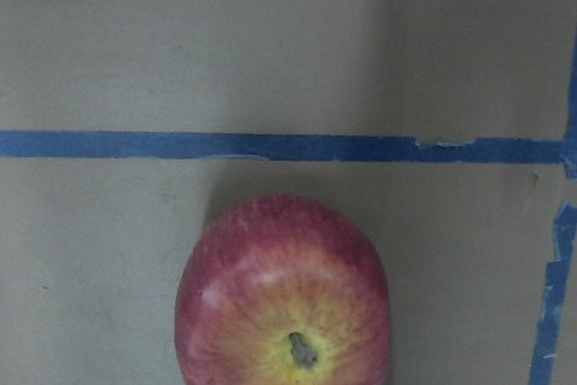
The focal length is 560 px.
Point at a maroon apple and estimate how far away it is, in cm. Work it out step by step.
Position in the image: (283, 299)
Edge pixels: (175, 317), (389, 317)
Apparent size = 389 − 175 = 214 px
True size ≈ 6.6 cm
Depth = focal length × true size ÷ apparent size = 560 × 6.6 ÷ 214 = 17.3 cm
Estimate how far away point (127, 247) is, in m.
0.217
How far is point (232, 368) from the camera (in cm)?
16.4
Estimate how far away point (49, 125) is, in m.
0.201
